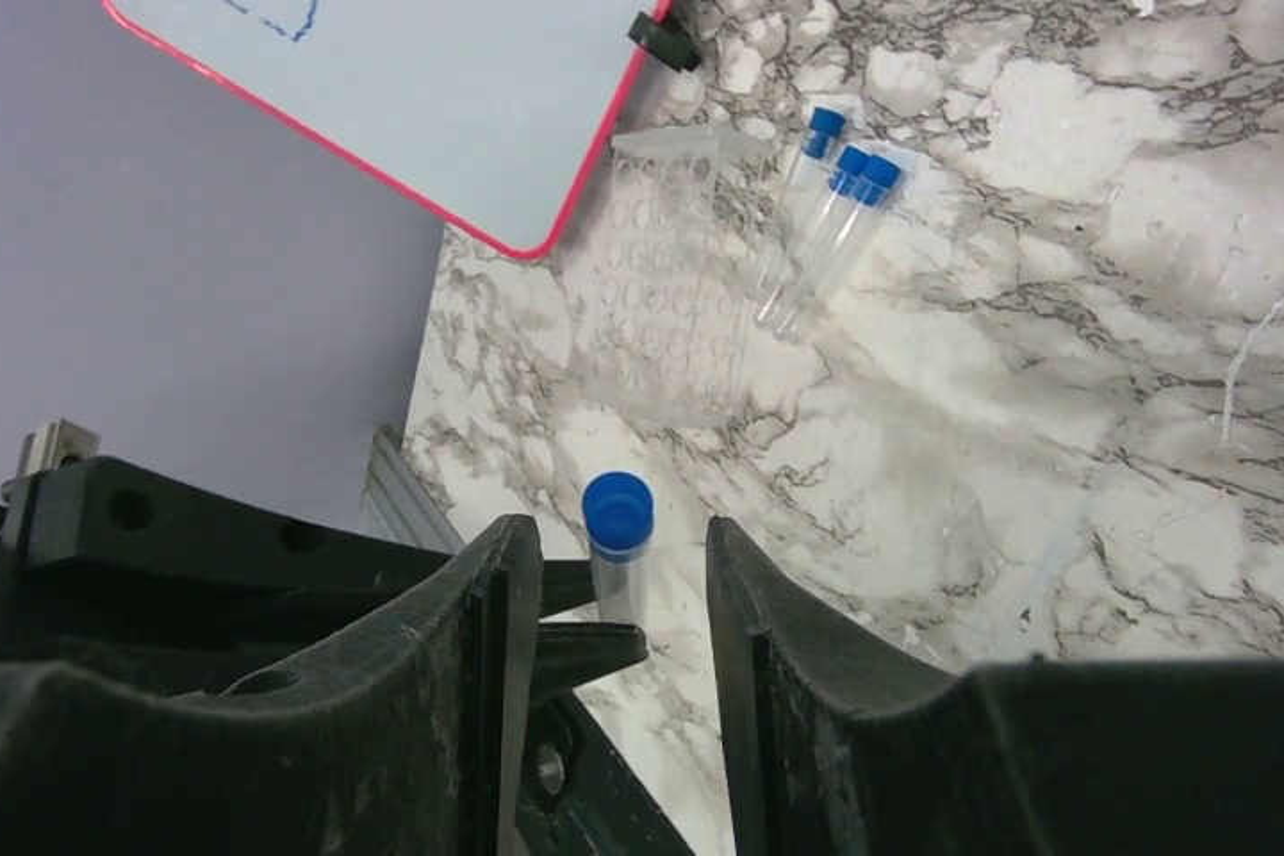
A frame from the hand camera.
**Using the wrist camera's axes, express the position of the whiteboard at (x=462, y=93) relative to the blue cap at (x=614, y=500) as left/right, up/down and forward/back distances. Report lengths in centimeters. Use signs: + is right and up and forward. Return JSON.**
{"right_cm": -9.4, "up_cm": 19.6, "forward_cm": 27.8}

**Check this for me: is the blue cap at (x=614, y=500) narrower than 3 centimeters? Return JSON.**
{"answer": true}

